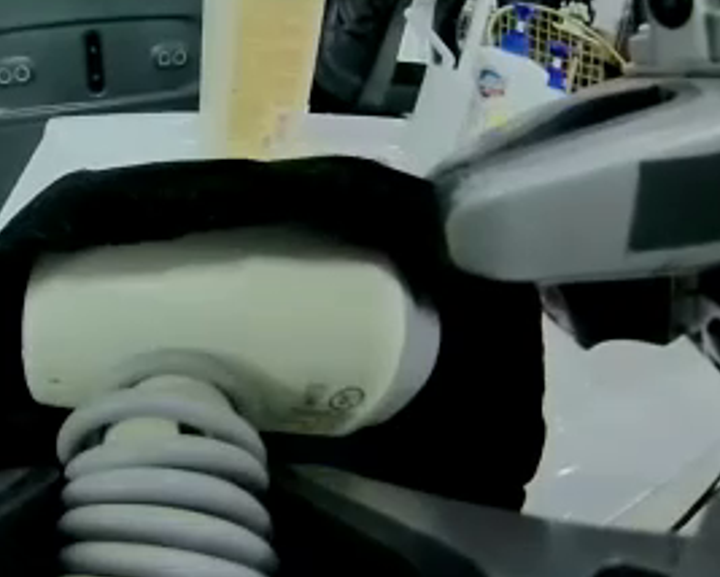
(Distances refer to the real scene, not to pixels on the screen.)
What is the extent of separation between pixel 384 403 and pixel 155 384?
63 mm

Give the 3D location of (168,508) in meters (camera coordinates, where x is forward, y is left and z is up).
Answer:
(0.065, 0.031, -0.042)

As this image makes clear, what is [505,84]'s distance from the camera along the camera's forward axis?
45.5cm

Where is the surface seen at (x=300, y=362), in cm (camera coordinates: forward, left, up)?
(10.3, 1.4, -1.9)

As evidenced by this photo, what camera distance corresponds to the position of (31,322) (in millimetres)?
73

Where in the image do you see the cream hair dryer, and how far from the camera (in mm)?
(217, 338), 92 mm

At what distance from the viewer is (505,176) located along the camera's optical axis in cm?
9.2

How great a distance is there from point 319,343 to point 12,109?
58.1cm

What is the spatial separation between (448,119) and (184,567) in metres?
0.49

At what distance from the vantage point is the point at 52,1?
1.119 ft

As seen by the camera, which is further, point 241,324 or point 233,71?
point 233,71

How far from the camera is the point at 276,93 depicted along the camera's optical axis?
351 mm

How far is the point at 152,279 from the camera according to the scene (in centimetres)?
8.4

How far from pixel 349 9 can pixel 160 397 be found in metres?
0.97

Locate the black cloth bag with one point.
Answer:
(486,362)

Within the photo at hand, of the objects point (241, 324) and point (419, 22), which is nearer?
point (241, 324)

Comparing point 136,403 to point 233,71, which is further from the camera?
point 233,71

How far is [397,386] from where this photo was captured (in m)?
0.12

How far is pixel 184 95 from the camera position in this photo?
0.55m
